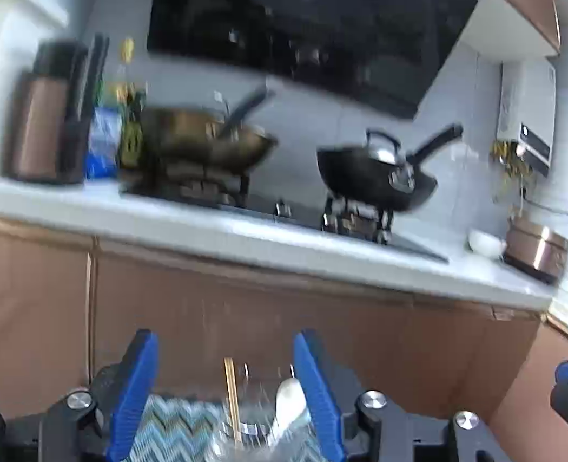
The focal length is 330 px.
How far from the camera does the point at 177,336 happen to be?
50.2cm

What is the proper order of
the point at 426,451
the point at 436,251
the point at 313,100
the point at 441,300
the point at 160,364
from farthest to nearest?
the point at 313,100 → the point at 436,251 → the point at 441,300 → the point at 160,364 → the point at 426,451

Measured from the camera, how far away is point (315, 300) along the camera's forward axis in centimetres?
53.9

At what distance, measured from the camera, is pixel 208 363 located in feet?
1.735

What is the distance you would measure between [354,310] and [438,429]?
0.503m

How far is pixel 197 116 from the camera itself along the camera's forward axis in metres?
0.567

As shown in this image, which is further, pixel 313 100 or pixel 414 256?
pixel 313 100

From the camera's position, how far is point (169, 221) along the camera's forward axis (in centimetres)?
44.8

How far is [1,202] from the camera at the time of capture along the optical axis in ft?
1.222

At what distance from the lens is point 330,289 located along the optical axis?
1.770ft

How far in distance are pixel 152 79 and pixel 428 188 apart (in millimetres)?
834

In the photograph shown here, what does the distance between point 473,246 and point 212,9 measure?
124.1 cm

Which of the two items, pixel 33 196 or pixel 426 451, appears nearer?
pixel 426 451

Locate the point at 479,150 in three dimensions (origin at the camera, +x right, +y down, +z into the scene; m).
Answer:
(0.854, -0.349, 1.228)

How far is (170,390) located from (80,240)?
313 millimetres

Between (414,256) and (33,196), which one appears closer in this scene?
(33,196)

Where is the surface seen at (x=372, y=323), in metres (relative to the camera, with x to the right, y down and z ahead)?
(0.167, 0.165, 0.583)

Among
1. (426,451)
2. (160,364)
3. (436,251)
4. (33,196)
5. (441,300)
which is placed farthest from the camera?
(436,251)

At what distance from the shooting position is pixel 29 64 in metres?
0.417

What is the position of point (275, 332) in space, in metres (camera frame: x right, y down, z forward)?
(-0.011, 0.169, 0.540)

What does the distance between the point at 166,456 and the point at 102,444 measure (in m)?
0.464

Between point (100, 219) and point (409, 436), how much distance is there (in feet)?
1.526

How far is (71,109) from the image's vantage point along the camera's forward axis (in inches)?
16.21
